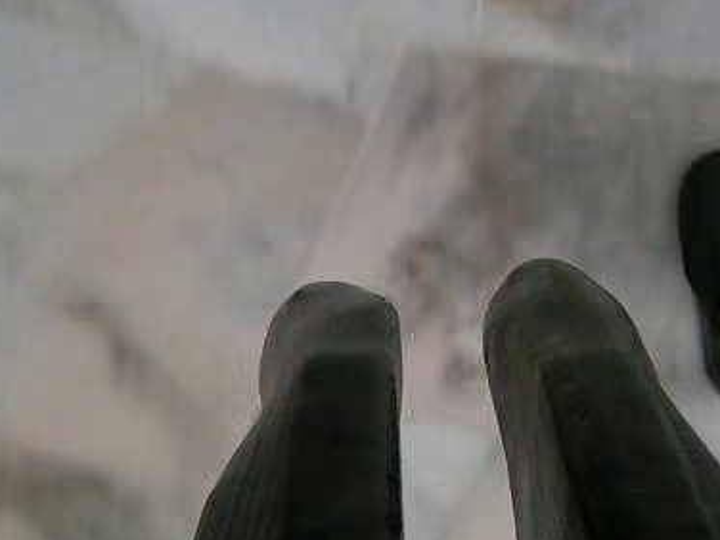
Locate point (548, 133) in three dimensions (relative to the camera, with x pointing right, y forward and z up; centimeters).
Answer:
(14.9, 61.2, 10.8)

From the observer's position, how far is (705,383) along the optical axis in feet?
2.024

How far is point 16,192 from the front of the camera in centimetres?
75.8

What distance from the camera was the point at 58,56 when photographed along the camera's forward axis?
71.1 centimetres

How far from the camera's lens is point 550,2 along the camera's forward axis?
0.593 meters

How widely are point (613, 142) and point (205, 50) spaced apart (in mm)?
346

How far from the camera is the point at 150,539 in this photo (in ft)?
2.668

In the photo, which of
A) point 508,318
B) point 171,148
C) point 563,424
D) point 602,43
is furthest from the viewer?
point 171,148

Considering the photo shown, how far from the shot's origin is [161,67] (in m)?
0.685

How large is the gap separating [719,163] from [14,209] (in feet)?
2.060

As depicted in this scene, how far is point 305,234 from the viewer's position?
2.237 feet

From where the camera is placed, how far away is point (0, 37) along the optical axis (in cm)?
72.5

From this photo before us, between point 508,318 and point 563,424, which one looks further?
point 508,318

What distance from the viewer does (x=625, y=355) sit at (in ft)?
0.243

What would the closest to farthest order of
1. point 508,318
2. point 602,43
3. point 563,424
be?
point 563,424 < point 508,318 < point 602,43

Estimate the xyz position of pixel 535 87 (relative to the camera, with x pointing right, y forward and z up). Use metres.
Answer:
(0.138, 0.608, 0.143)

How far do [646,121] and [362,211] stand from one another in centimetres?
23.7

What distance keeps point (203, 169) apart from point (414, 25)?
221mm

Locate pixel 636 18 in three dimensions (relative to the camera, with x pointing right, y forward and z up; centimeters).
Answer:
(20.8, 57.9, 18.9)

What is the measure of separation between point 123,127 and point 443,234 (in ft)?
0.989

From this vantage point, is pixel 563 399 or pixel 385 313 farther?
pixel 385 313

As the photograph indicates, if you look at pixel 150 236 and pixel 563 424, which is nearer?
pixel 563 424

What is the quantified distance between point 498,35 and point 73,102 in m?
0.383
